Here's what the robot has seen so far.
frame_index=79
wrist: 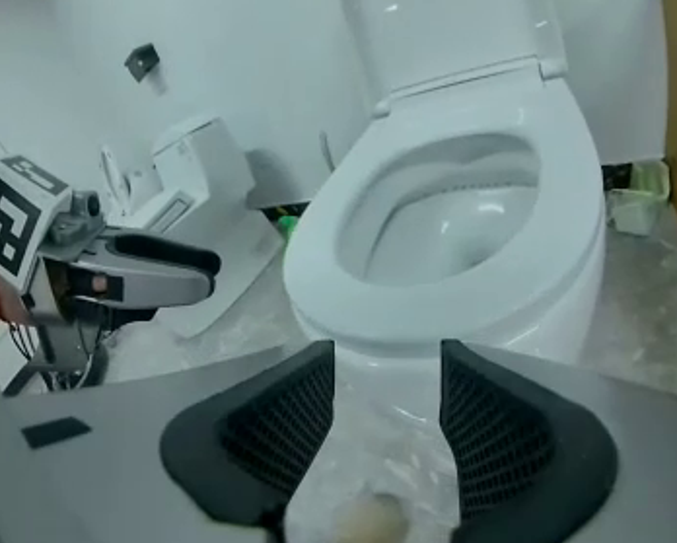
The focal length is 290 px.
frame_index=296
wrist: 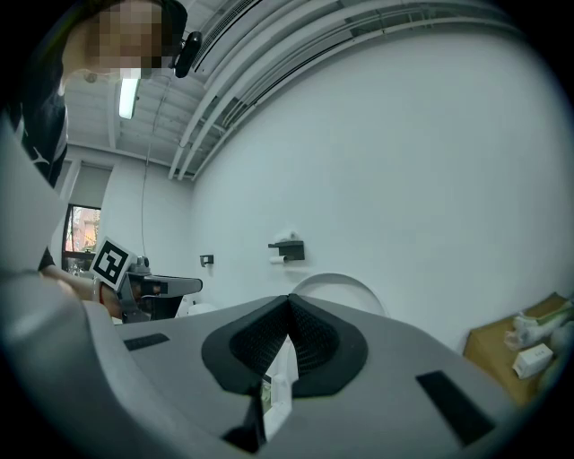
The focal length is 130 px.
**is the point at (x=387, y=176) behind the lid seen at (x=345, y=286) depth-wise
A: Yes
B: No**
A

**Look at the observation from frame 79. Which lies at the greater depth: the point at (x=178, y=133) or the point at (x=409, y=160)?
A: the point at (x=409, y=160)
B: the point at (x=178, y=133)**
B

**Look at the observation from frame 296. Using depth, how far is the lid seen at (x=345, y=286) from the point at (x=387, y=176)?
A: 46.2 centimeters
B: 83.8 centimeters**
A

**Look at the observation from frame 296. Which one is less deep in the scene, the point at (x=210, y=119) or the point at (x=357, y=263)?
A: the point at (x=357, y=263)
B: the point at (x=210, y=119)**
A

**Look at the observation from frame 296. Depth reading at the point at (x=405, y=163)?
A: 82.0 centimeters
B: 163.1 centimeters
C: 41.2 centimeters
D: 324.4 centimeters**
C

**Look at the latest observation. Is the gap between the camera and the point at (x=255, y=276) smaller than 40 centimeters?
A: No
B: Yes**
A

